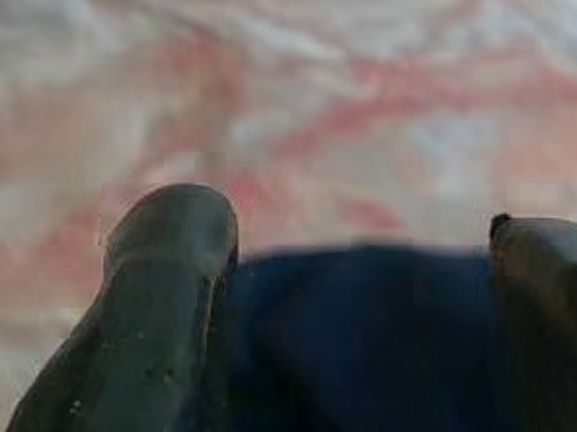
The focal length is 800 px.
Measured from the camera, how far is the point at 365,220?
319mm

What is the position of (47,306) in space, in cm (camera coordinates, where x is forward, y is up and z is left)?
(26.1, -2.9, 7.8)

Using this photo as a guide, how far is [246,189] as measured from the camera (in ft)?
1.068

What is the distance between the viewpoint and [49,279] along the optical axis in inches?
10.66

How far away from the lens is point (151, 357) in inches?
2.61

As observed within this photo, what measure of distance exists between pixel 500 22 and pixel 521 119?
13.4 cm

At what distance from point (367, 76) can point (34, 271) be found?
8.60 inches

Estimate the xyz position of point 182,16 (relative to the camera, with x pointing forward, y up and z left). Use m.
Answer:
(0.456, 0.116, 0.062)

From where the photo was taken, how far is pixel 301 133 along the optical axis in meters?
0.367

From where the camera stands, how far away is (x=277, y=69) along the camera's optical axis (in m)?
0.416

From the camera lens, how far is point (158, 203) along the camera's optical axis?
9.7cm

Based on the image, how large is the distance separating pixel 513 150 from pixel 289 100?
11.1cm

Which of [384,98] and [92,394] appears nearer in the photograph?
[92,394]

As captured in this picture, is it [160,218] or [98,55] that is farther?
[98,55]

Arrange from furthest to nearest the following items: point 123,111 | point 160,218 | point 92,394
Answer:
point 123,111, point 160,218, point 92,394

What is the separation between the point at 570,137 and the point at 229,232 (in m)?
0.342

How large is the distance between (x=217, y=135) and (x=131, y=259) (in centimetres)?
28.0

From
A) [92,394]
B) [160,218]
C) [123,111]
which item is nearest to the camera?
[92,394]

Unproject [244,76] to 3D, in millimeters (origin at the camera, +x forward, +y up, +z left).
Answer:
(405, 72, 23)

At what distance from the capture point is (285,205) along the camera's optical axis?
32.1 centimetres

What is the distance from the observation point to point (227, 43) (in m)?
0.432

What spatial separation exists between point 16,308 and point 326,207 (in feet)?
0.411

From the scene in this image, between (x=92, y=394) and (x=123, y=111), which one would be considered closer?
(x=92, y=394)
